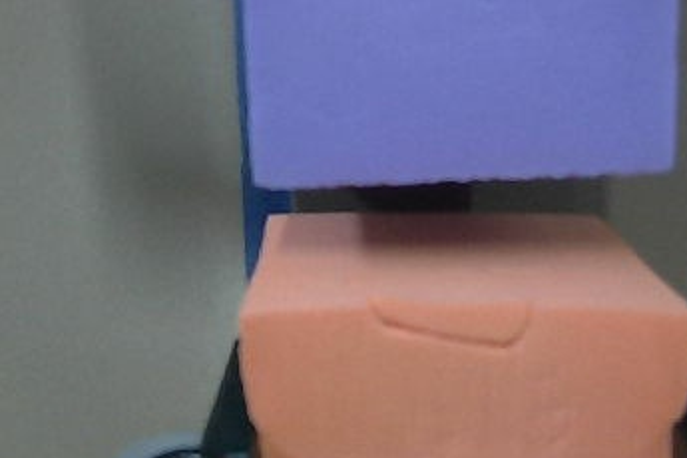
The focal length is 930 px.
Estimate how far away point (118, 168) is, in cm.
19.0
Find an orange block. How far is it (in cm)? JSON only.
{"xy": [466, 381], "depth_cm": 12.1}
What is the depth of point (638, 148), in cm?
12.6
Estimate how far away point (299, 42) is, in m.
0.124
